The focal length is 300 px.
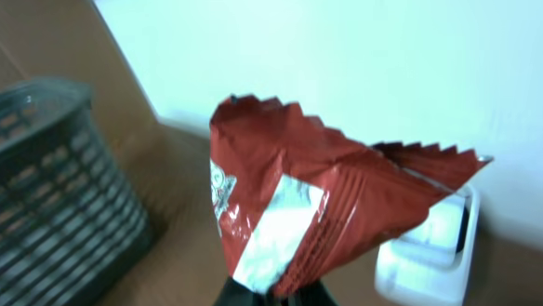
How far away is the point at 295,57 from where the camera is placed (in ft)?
1.41

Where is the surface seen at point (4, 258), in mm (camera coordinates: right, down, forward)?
(-306, 120, 335)

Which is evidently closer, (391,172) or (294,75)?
(391,172)

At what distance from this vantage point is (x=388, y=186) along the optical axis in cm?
6.3

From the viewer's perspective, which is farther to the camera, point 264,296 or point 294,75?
point 294,75

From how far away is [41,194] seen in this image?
1.140 feet

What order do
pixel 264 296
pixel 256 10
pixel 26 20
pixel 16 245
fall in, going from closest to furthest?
1. pixel 264 296
2. pixel 16 245
3. pixel 256 10
4. pixel 26 20

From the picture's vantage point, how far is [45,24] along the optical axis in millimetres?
698

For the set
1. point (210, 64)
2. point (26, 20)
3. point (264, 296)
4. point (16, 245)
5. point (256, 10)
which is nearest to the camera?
point (264, 296)

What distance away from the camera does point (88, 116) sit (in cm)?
38.2

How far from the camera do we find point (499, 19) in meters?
0.26

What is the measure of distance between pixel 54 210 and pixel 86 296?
14.93 inches

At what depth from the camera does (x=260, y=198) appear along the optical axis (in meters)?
0.07

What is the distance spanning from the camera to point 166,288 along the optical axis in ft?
1.47

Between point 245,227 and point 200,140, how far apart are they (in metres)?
0.72

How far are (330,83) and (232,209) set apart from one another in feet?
1.24

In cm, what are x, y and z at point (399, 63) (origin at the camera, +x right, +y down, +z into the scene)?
(14.2, -10.0, 33.9)

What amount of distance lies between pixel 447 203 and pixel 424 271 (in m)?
0.31

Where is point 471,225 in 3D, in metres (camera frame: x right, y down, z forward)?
(0.216, 0.078, 0.326)

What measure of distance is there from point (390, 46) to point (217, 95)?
0.38 m

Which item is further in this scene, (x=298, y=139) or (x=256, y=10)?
(x=256, y=10)

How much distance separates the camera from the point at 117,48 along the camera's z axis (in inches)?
32.05

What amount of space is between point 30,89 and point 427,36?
1.942 ft
